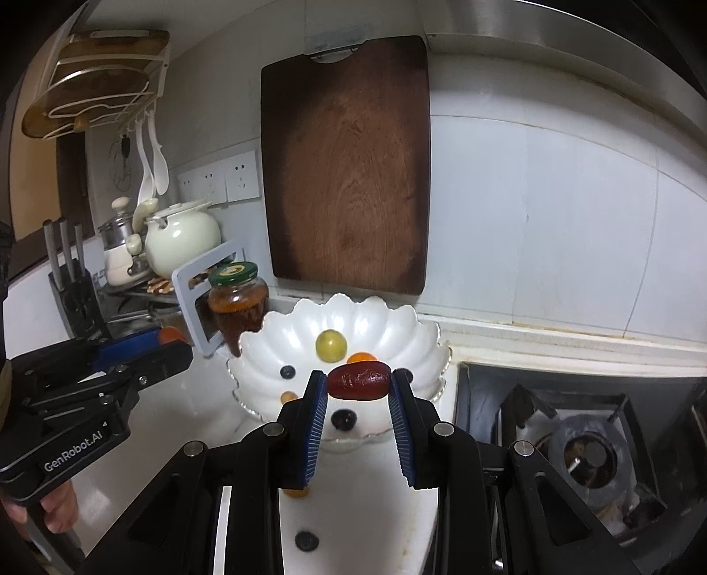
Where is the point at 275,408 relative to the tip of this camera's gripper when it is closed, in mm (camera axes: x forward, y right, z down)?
(180, -101, 92)

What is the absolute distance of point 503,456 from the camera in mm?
63

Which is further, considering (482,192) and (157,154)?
(157,154)

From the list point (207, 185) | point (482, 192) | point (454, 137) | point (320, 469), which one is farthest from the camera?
point (207, 185)

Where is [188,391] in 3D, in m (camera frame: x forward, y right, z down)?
(0.355, -0.266, 0.138)

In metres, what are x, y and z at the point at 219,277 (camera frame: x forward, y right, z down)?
(0.373, -0.206, -0.040)

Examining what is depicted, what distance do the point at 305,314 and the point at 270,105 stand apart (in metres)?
0.355

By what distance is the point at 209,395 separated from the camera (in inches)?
13.88

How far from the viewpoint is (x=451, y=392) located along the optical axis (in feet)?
1.134

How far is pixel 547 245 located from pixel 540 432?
0.854 ft

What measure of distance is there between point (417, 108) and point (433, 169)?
91 mm

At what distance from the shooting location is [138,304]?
51.2 cm

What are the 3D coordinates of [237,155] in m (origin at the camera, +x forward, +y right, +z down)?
(0.421, -0.224, -0.280)

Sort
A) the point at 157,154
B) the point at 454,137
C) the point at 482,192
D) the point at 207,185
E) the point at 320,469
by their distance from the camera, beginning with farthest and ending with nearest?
the point at 207,185, the point at 157,154, the point at 482,192, the point at 454,137, the point at 320,469

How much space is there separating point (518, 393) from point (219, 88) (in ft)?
2.312

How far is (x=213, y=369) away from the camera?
407 mm

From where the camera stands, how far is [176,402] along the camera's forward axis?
1.090 ft

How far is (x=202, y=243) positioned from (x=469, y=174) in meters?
0.447

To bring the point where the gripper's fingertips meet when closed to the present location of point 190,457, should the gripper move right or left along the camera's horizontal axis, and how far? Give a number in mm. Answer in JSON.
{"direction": "left", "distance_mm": 48}

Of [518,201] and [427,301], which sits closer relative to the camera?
[518,201]

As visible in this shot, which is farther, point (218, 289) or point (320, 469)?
point (218, 289)

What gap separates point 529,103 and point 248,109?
45.8 cm

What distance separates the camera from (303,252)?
43.8 cm

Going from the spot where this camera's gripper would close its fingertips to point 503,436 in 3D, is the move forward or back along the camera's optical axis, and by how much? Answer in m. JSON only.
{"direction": "forward", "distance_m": 0.107}

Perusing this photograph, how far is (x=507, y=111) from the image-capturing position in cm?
25.8

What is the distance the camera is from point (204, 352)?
1.342ft

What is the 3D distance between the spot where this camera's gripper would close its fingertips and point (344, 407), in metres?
0.222
